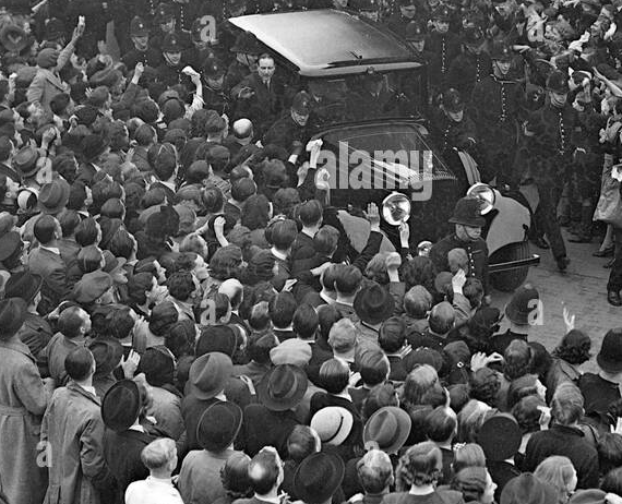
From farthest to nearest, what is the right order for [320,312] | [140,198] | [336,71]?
[336,71] > [140,198] > [320,312]

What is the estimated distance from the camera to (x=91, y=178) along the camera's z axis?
13281 mm

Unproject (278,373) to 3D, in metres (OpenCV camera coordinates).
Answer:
(-0.17, 0.66, 8.74)

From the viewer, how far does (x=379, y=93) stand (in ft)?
49.5

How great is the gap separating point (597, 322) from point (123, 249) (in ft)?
16.8

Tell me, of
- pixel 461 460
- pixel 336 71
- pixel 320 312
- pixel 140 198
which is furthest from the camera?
pixel 336 71

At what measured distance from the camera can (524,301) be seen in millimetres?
9933

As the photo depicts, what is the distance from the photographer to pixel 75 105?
16.3 meters

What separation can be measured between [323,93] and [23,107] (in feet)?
9.46

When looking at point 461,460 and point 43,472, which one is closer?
point 461,460

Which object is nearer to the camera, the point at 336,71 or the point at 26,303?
the point at 26,303

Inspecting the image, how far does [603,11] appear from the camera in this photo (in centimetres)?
1896

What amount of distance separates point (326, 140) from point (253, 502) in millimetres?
7187

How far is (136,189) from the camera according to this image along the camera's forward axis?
12452 mm

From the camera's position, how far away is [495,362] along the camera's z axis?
930cm

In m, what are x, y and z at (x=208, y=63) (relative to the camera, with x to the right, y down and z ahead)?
(-1.11, -2.06, 17.68)

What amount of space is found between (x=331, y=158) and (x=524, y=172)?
245 centimetres

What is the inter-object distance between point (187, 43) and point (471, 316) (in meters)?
9.30

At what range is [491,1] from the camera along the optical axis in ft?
66.1

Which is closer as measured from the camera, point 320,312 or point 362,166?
point 320,312

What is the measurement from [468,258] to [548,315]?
9.37 ft

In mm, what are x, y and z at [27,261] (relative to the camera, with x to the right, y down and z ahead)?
(-1988, 64, 11455)

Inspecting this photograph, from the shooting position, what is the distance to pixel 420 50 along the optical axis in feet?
59.3
